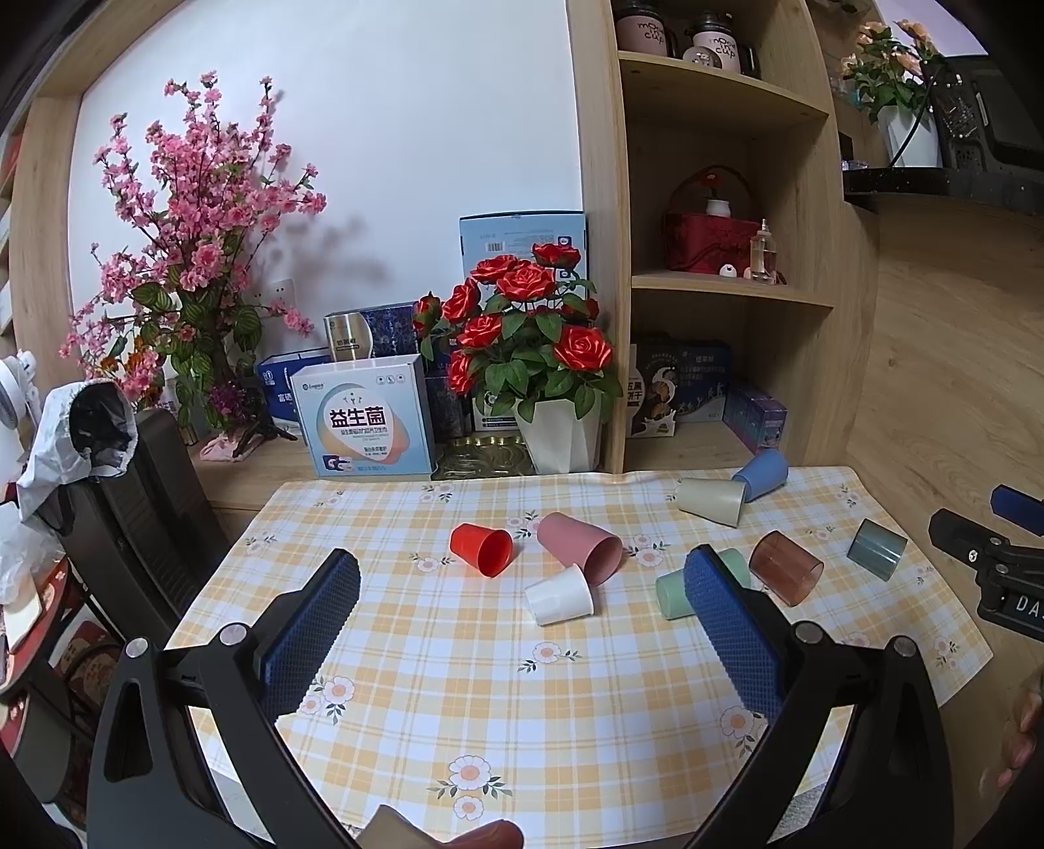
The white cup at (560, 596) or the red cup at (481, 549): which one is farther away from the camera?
the red cup

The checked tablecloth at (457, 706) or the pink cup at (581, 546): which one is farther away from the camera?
the pink cup

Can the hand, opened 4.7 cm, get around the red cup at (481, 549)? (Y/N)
N

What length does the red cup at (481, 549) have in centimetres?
8.8 cm

